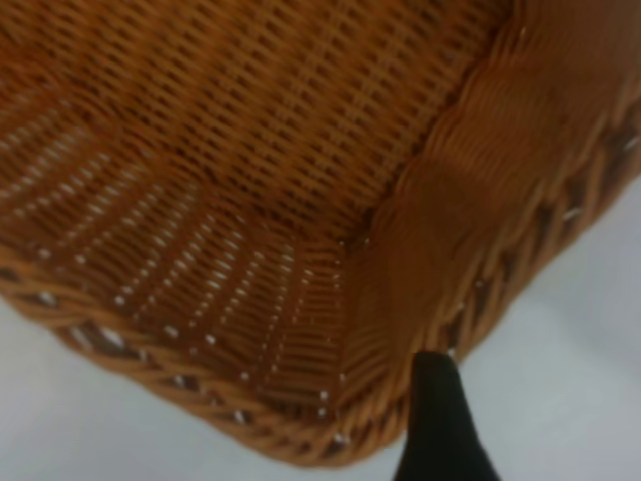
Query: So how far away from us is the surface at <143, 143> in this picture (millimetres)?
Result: It's roughly 236 mm from the lens.
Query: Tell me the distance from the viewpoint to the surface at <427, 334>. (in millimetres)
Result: 161 mm, roughly.
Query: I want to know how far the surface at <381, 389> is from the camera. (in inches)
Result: 6.5 in or so.
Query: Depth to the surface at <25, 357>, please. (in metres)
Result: About 0.284 m.
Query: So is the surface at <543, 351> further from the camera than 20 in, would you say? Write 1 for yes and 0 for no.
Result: 0
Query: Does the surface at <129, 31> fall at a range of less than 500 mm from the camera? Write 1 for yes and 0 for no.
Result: 1
